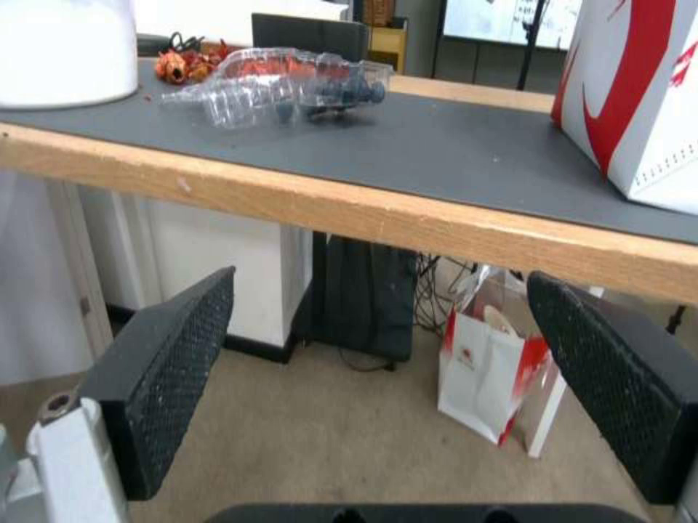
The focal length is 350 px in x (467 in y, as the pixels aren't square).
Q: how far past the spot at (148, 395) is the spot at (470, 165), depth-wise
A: 28.2 cm more distance.
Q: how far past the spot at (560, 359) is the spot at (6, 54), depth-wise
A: 21.2 cm more distance.
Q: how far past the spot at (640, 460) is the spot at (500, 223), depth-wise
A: 18.6 cm more distance.
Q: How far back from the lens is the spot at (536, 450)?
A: 105.6 cm or so.
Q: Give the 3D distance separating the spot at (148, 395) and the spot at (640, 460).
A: Just about 10.8 cm.
